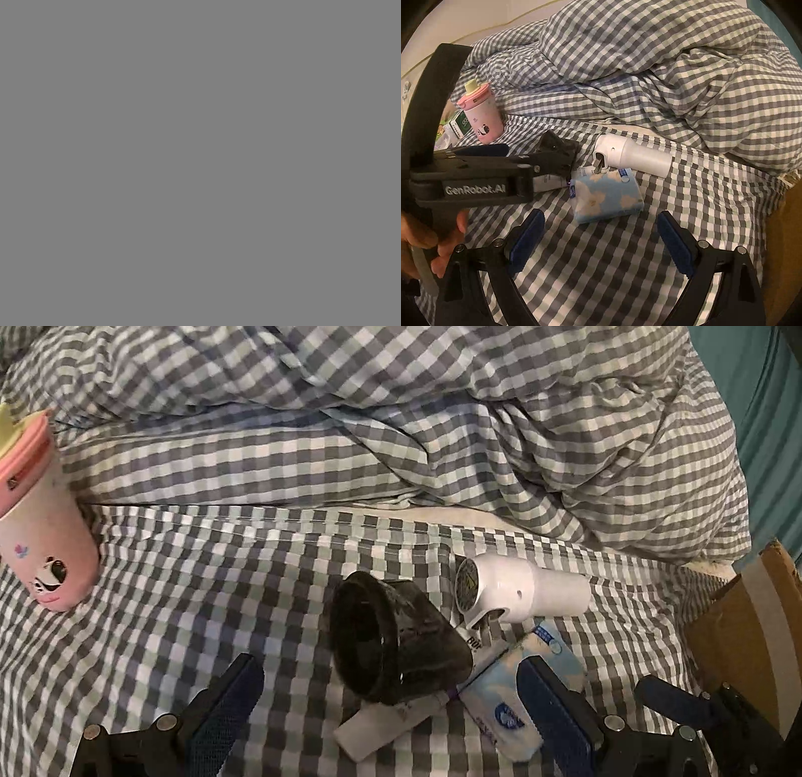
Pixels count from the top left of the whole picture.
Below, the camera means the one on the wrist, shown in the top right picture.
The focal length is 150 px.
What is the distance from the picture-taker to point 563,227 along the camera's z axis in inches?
6.16

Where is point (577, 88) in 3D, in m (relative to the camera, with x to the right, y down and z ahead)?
(-0.047, -0.158, 0.277)

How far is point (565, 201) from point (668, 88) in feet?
0.740

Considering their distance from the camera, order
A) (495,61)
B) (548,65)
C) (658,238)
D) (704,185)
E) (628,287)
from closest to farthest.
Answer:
1. (628,287)
2. (658,238)
3. (704,185)
4. (548,65)
5. (495,61)

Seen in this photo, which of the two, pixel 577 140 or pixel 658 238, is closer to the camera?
pixel 658 238

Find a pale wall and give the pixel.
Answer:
(483, 18)

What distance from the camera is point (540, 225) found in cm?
9.9

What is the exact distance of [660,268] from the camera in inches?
4.60

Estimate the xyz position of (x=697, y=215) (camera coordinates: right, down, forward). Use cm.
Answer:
(11.0, 5.4, 14.6)

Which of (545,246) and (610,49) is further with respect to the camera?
(610,49)

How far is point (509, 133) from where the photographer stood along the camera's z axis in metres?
0.314

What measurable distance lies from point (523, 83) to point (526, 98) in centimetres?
3.8

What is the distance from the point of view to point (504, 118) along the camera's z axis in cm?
34.8

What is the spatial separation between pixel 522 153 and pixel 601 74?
19.3cm

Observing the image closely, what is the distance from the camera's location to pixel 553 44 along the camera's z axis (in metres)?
0.193

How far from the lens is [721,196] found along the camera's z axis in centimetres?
15.9

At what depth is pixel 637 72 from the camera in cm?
21.5

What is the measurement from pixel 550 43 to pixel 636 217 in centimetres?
29.9
